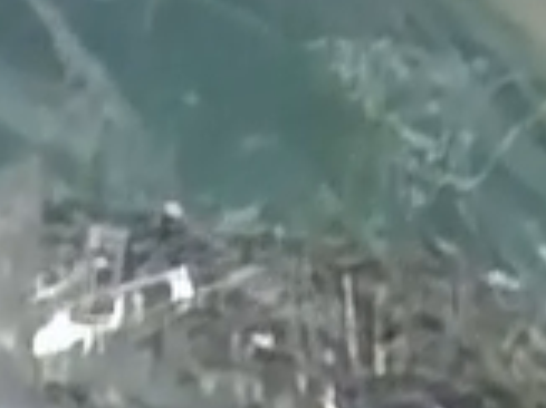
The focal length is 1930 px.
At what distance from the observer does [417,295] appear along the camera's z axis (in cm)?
45.9

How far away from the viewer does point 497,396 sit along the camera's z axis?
43.0 centimetres

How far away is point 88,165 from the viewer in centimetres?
49.5

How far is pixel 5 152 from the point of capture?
478 mm

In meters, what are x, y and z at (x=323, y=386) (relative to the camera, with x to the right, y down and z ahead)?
(0.011, 0.040, 0.420)

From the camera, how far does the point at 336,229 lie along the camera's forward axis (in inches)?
19.12

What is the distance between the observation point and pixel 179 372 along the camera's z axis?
0.418 meters

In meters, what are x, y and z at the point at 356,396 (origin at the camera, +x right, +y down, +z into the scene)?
(0.018, 0.042, 0.420)

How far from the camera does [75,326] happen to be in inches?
17.30

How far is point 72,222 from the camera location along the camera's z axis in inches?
17.72

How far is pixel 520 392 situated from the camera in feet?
1.417

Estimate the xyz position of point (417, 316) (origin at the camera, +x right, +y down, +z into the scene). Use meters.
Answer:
(0.034, 0.026, 0.452)
